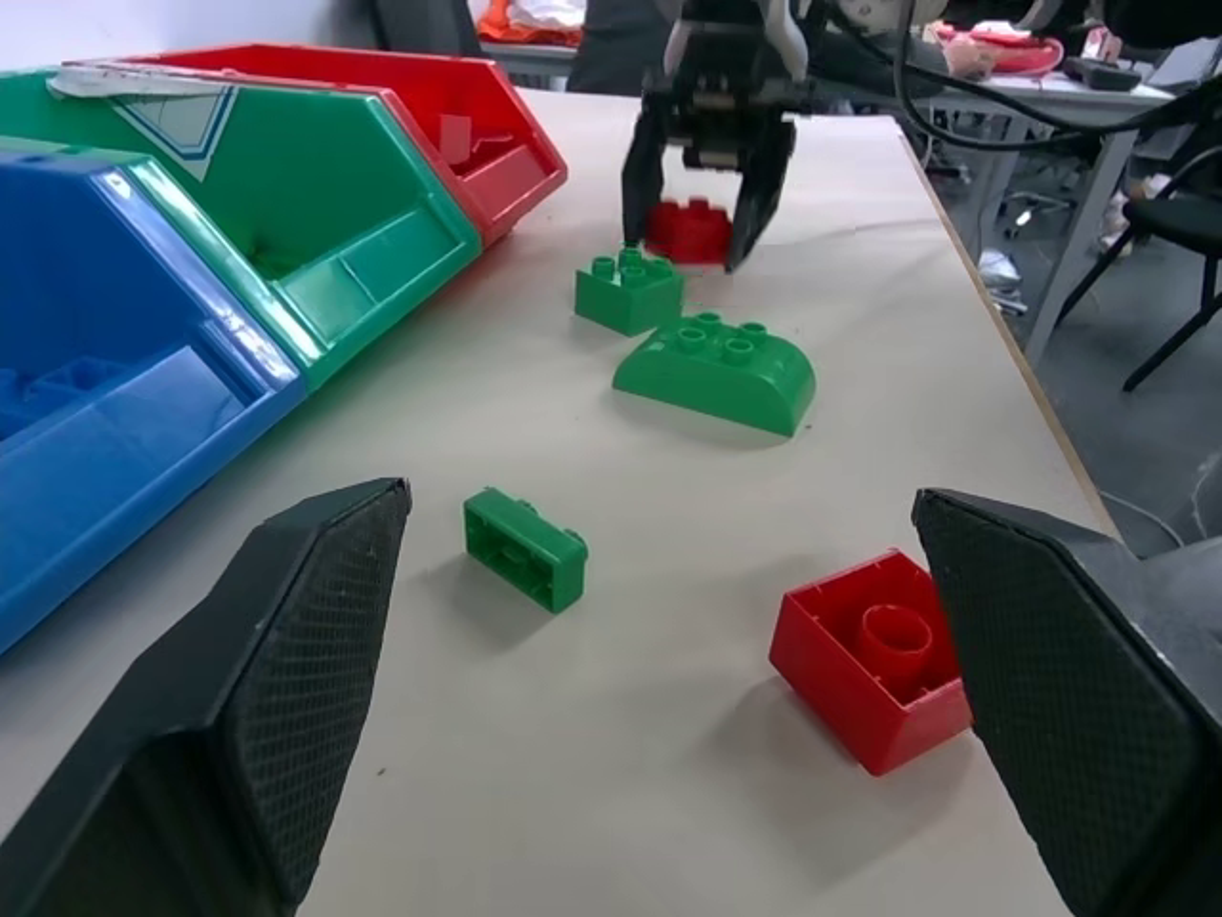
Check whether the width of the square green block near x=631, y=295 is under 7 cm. yes
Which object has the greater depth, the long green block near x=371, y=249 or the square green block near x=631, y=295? the square green block
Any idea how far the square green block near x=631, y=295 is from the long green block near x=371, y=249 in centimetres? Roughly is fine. 10 cm
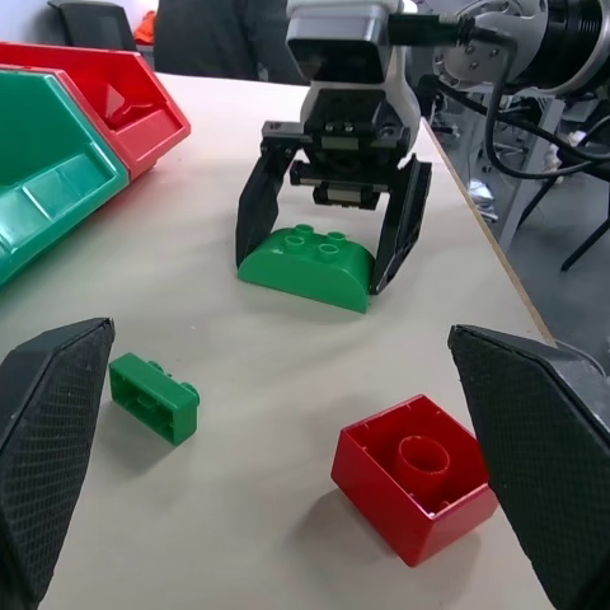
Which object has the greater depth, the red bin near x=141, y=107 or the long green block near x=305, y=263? the red bin
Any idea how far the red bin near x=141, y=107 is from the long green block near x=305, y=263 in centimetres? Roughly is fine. 20 cm
